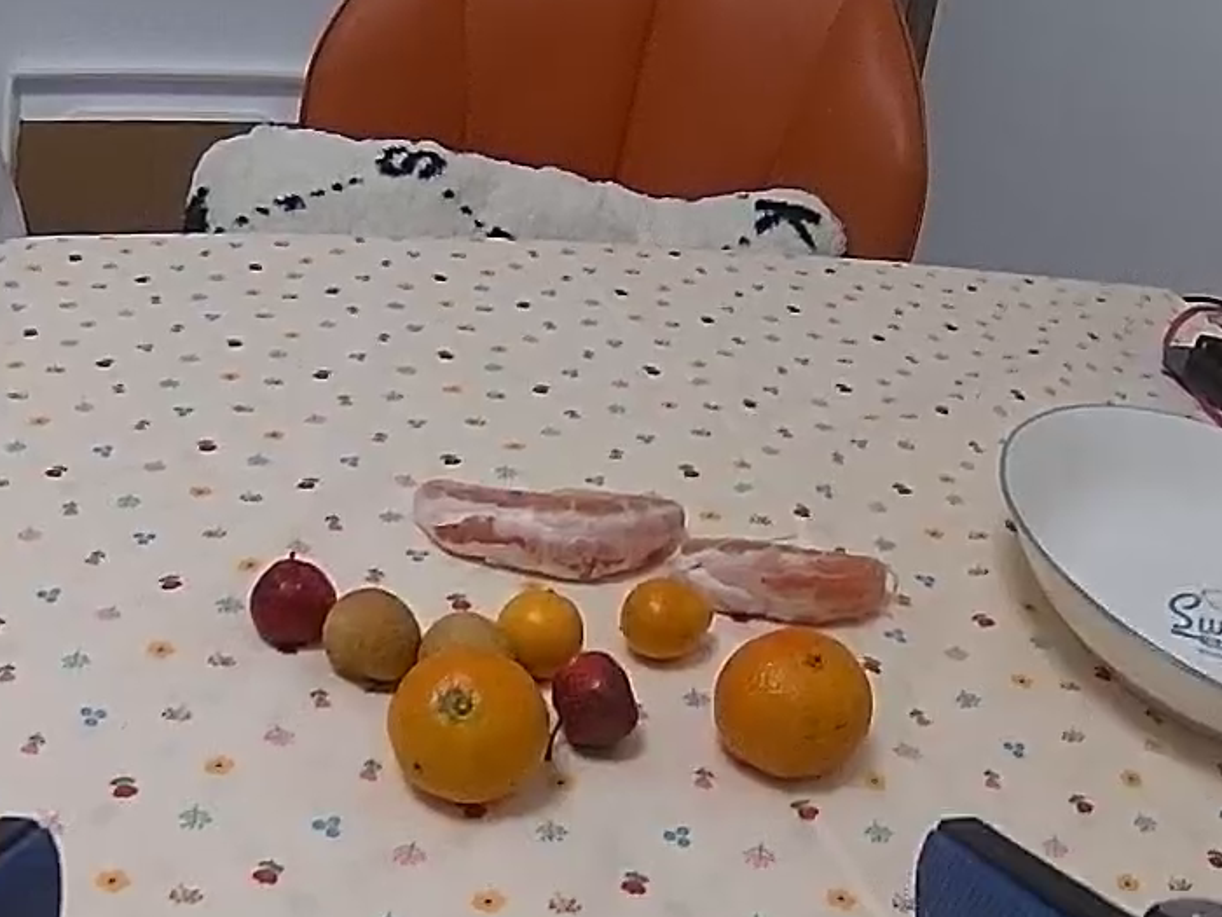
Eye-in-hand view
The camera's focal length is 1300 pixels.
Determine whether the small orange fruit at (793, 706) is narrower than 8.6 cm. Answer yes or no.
yes
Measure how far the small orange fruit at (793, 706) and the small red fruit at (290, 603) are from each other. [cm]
approximately 14.1 cm
